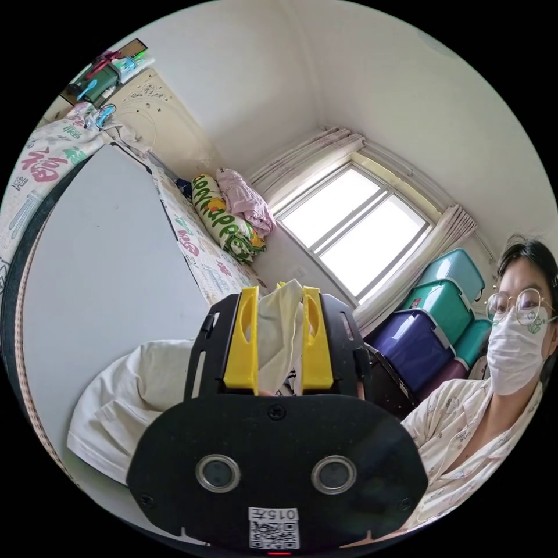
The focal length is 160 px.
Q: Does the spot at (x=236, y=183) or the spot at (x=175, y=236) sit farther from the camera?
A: spot at (x=236, y=183)
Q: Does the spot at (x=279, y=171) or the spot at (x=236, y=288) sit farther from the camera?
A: spot at (x=279, y=171)
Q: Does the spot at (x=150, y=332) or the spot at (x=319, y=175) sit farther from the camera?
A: spot at (x=319, y=175)
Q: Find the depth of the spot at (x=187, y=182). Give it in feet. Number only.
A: 6
